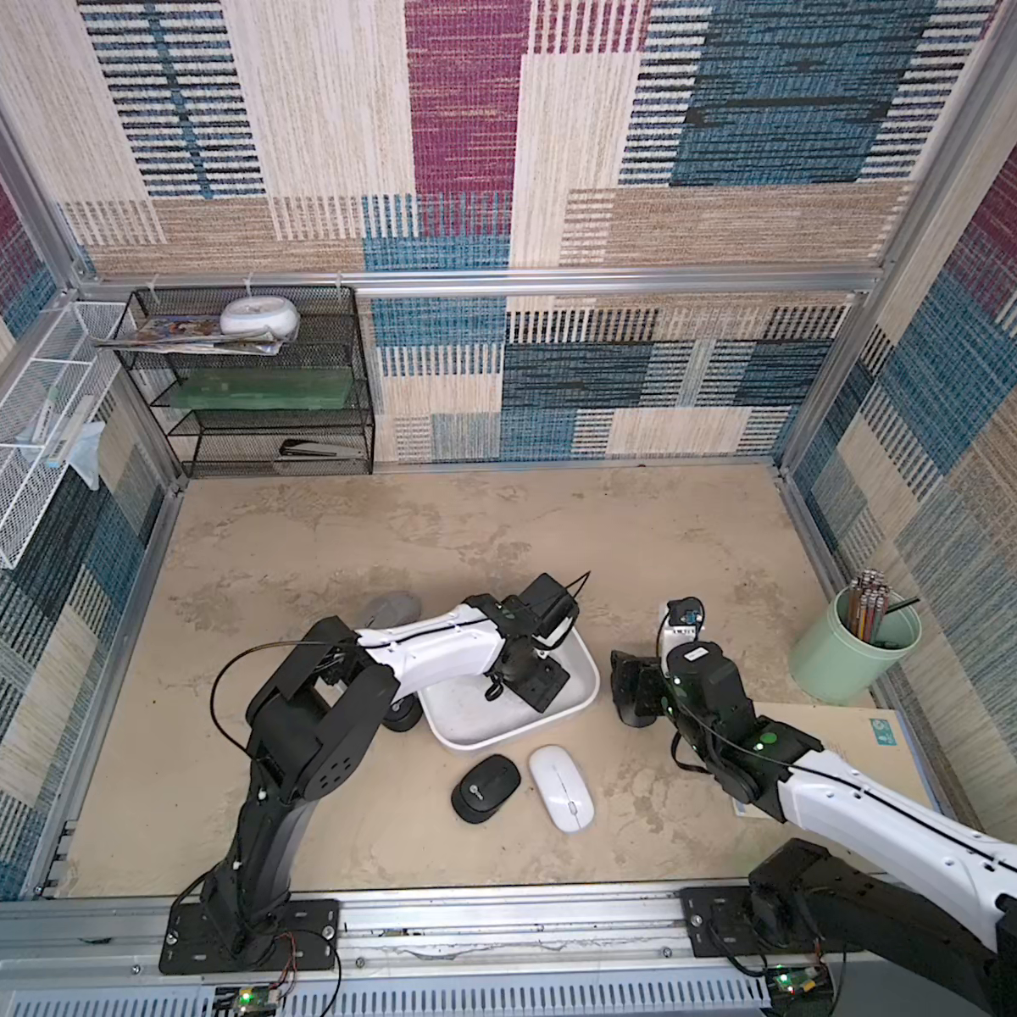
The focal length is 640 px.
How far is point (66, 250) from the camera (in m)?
0.90
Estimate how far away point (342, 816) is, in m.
0.84
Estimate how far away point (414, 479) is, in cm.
123.0
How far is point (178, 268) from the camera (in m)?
0.95
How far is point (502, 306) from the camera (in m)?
1.02
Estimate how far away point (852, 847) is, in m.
0.54
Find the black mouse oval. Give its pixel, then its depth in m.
(483, 787), 0.835 m
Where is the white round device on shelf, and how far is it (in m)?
(250, 316), 0.903 m
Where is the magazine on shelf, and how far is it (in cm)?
(191, 331), 93.6 cm
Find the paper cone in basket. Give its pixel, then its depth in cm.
(83, 441), 80.1 cm
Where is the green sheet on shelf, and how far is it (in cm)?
(194, 389), 101.3 cm
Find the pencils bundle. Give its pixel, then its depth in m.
(869, 602), 0.830 m
